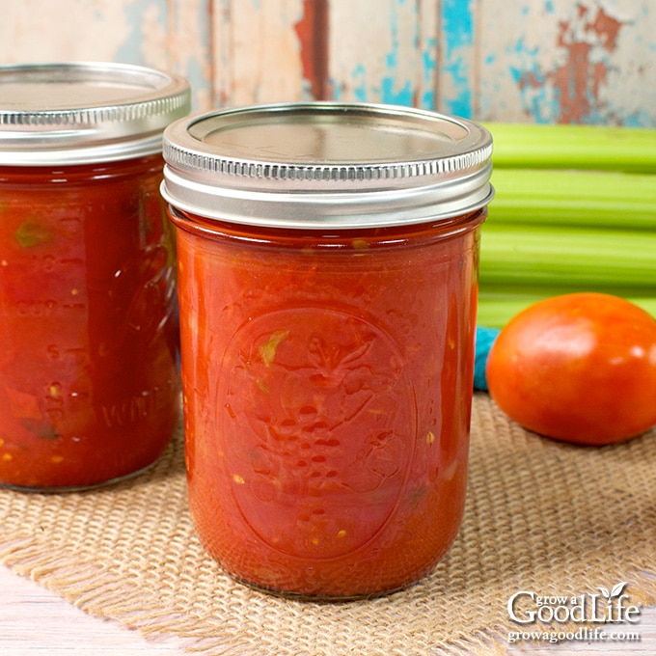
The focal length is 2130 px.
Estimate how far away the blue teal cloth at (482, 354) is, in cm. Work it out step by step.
Opposite edges: (488, 328), (476, 390)
Actual span ~ 2.1 cm
Span in pixels = sqrt((488 - 476)**2 + (390 - 328)**2) = 63 px
Distance from the camera = focal length * actual span / span in pixels = 2130 * 2.1 / 63 = 71.0 cm
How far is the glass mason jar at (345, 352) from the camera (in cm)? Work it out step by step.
Opposite edges: (327, 102), (327, 598)
Actual span ~ 13.0 cm
Span in pixels = 598 - 102 = 496 px
Distance from the camera = focal length * actual span / span in pixels = 2130 * 13.0 / 496 = 55.8 cm
